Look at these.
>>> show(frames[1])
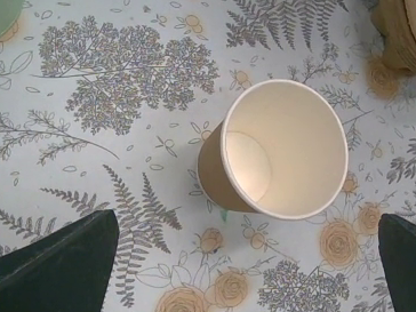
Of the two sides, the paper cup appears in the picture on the right.
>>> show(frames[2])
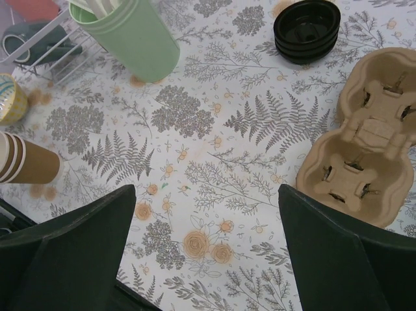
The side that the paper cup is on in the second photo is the left.
